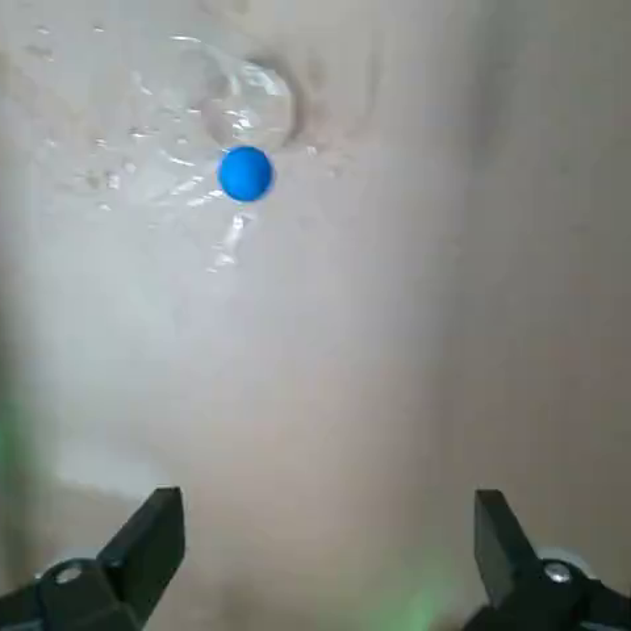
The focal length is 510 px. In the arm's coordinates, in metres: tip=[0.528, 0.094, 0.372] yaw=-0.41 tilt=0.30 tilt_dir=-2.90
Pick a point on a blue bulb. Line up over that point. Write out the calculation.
Blue bulb: pixel (247, 175)
Going straight down, the gripper lands at: (441, 266)
Offset right in the picture ≈ -0.120 m
Offset up in the picture ≈ 0.090 m
Picture right, in the arm's axes = (cos(yaw), sin(yaw)) = (cos(-0.41), sin(-0.41)) = (0.917, -0.399)
Picture up, in the arm's axes = (-sin(yaw), cos(yaw)) = (0.399, 0.917)
Move = offset right × picture right + offset up × picture up = -0.120 × (0.917, -0.399) + 0.090 × (0.399, 0.917) = (-0.074, 0.130) m
Target = tip + move = (0.528, 0.094) + (-0.074, 0.130) = (0.454, 0.224) m
Length of the move = √((-0.074)² + 0.130²) = 0.150 m
Lined up before moving (within 0.02 m)? 0.150 ≥ 0.02, so no
